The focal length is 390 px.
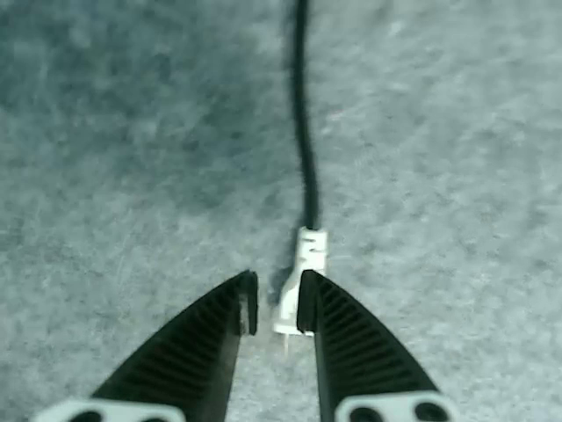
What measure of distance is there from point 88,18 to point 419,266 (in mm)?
137

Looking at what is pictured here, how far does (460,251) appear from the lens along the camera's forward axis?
0.146 metres

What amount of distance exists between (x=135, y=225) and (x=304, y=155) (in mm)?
64

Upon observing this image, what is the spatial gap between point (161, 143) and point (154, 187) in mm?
15

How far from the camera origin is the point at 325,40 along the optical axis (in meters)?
0.124

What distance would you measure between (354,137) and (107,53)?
0.082 metres

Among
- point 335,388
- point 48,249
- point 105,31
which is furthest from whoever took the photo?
point 48,249

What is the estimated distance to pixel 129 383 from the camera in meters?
0.081

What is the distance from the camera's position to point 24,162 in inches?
5.22

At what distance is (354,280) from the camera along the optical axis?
0.149 m

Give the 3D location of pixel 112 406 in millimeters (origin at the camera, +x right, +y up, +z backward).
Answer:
(-33, -37, -74)

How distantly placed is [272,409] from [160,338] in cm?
9.5

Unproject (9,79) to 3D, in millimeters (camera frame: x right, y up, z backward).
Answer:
(-88, 41, -124)

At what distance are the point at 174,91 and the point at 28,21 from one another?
47 mm

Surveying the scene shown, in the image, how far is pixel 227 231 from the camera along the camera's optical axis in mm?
142

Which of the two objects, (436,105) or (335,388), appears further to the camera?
(436,105)

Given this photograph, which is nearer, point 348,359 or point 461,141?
point 348,359

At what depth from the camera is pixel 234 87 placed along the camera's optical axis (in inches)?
5.00

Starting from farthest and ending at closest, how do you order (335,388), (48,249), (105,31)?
(48,249)
(105,31)
(335,388)

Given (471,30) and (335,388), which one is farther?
(471,30)

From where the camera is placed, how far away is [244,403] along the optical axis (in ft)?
0.547

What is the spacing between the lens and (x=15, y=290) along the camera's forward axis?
14.7cm

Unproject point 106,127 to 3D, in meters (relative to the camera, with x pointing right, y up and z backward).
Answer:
(-0.060, 0.027, -0.130)
